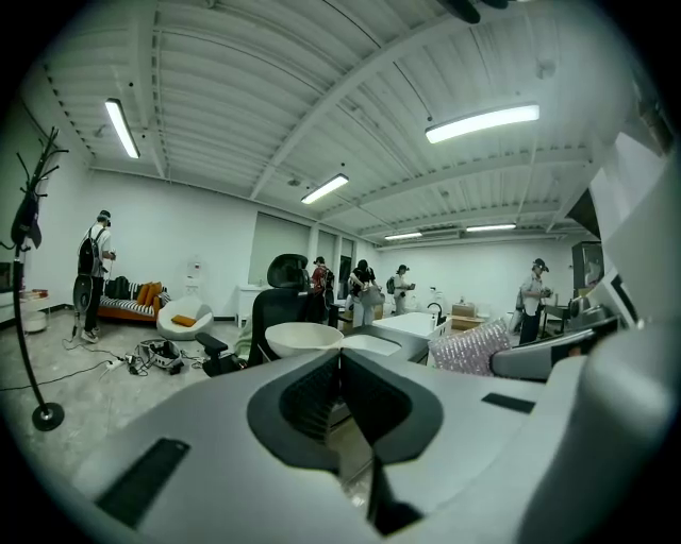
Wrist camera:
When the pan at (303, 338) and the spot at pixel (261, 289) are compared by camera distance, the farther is the spot at pixel (261, 289).
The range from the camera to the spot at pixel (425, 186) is 2.25 meters.
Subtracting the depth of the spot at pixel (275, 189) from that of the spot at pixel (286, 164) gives -0.81 meters.
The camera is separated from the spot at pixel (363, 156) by 2.04 meters.
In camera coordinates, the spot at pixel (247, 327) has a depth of 1.09 meters.
